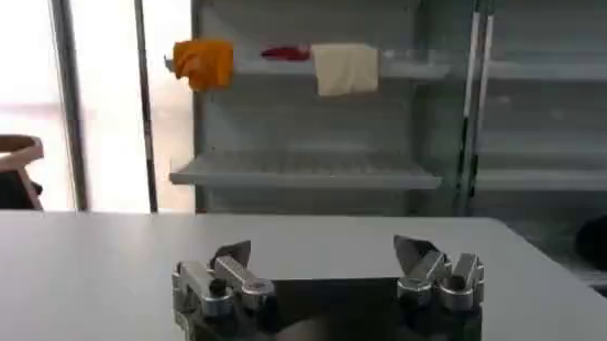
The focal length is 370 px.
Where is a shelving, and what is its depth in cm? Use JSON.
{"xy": [228, 168], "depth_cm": 126.9}
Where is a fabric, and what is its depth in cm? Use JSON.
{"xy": [345, 62], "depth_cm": 113.8}
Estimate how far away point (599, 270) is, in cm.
132.9
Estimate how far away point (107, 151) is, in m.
1.82
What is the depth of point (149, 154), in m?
1.09
